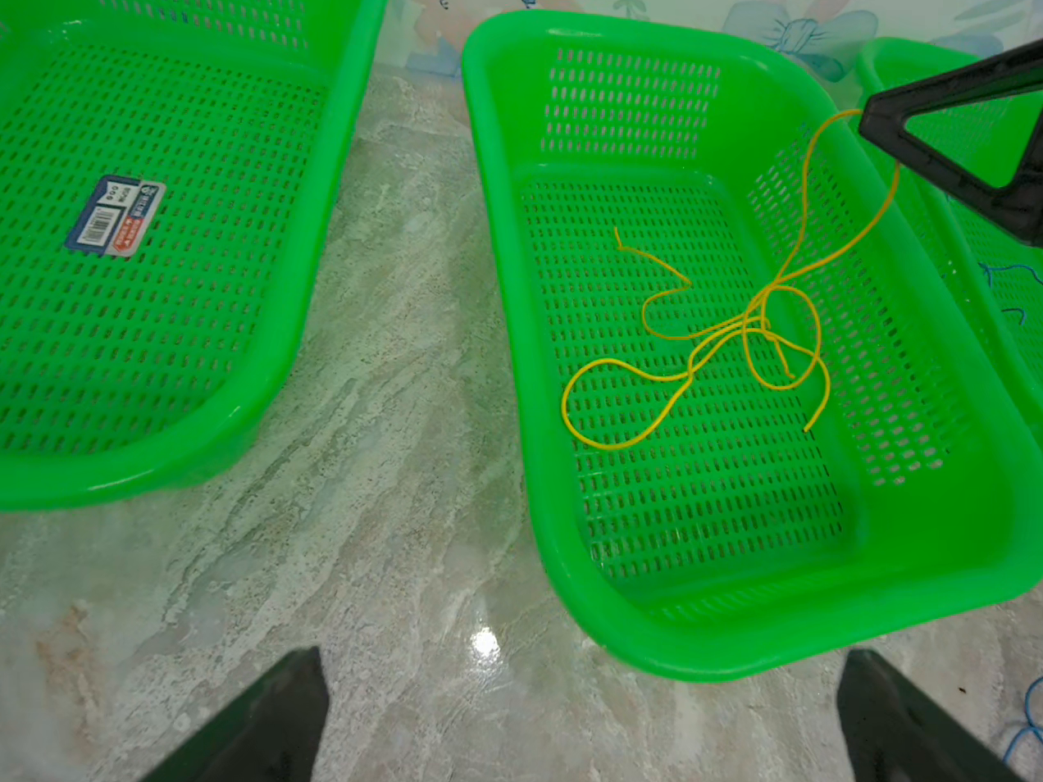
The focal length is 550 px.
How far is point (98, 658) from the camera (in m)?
0.230
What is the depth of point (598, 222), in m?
0.412
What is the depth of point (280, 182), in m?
0.360
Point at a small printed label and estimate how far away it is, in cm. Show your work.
Position in the image: (118, 211)
Opposite edges: (97, 253), (134, 179)
Size in pixels = √((134 - 97)² + (253 - 179)²) = 83 px
Real size ≈ 5.0 cm
Depth = focal length · real size / size in pixels = 550 · 5.0 / 83 = 33.1 cm
